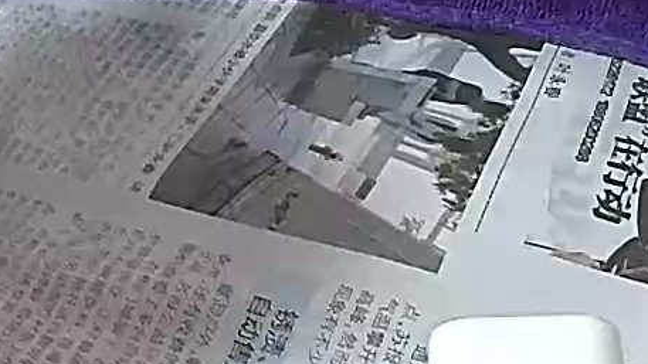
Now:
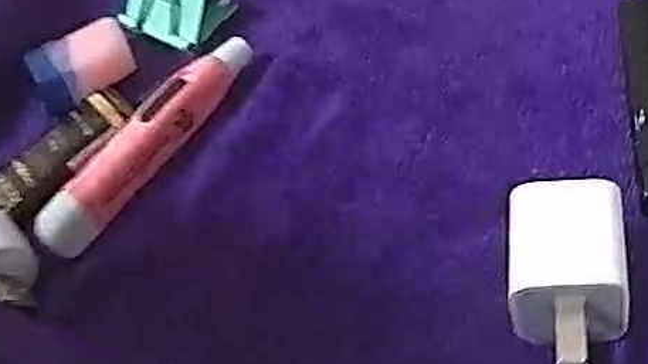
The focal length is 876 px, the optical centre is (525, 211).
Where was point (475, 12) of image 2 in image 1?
out of view
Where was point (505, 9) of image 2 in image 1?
out of view
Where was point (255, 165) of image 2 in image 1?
out of view
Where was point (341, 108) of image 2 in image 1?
out of view
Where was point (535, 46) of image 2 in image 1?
out of view
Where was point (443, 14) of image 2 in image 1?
out of view
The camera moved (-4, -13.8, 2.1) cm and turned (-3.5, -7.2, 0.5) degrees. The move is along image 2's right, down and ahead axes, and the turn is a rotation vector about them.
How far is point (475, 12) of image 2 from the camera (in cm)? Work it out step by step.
Same point in image 1: out of view, so can't triangulate
Depth ≈ 27.9 cm
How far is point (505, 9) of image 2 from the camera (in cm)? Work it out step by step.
Same point in image 1: out of view, so can't triangulate
Depth ≈ 27.9 cm
